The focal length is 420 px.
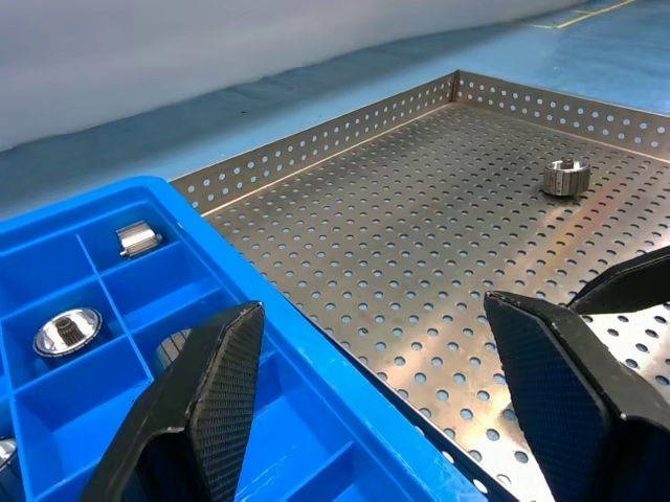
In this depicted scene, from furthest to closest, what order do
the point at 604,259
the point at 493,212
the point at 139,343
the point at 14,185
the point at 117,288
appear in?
the point at 14,185 > the point at 493,212 > the point at 604,259 > the point at 117,288 > the point at 139,343

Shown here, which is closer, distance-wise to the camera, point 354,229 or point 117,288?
point 117,288

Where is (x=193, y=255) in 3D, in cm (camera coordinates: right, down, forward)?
(-8.6, 0.1, 24.6)

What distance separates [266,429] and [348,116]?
0.331m

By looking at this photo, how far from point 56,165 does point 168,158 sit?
0.126m

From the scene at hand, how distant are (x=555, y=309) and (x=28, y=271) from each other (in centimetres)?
29.9

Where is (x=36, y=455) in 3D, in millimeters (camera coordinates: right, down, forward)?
(-123, 82, 167)

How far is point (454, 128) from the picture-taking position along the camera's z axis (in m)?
0.475

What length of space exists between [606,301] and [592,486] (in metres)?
0.152

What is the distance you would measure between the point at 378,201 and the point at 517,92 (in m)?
0.248

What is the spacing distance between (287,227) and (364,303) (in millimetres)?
107

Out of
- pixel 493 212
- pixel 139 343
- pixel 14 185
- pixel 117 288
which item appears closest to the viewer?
pixel 139 343

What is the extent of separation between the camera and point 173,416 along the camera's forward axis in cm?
6.3

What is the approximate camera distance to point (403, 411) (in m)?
0.199

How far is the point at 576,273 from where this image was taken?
0.925 feet

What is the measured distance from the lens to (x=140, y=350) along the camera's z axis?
20.7 cm

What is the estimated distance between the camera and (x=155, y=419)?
63 mm

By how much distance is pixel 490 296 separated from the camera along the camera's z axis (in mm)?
107

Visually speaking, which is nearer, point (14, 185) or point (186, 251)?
point (186, 251)

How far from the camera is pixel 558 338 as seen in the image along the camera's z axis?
75 millimetres

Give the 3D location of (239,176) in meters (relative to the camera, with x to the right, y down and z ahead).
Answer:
(-0.088, -0.072, 0.375)

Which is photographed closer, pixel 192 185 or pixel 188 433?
pixel 188 433

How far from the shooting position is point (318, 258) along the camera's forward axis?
0.310m
